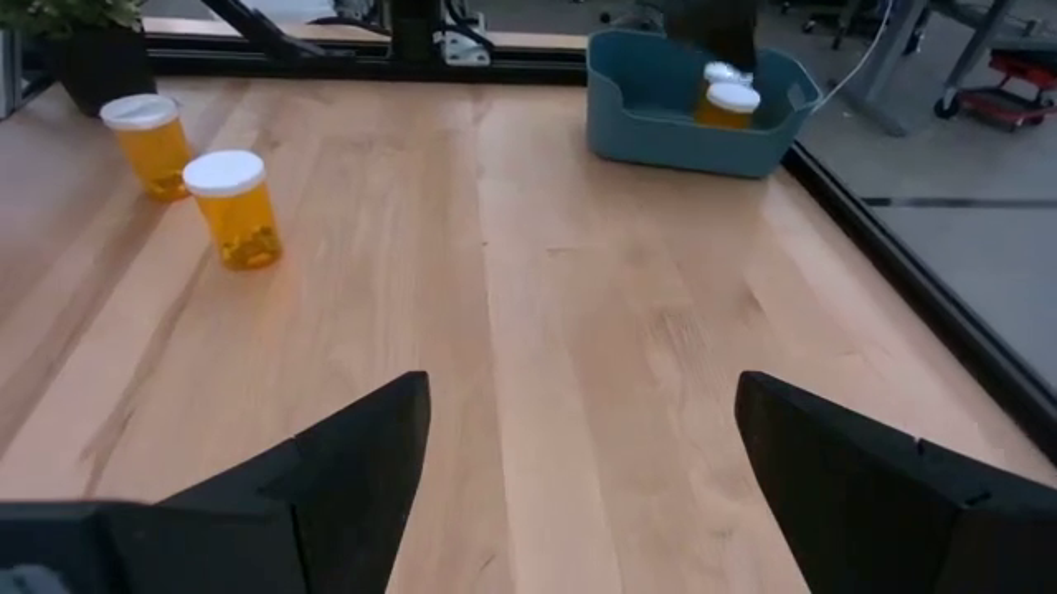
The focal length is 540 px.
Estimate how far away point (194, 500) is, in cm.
5.7
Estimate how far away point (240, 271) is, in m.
0.35
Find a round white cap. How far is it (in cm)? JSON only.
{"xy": [225, 172], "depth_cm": 32.0}
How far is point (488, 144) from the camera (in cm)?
50.5
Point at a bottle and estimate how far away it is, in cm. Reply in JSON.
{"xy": [729, 106], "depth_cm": 46.0}
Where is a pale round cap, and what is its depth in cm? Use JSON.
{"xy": [137, 113], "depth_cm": 36.6}
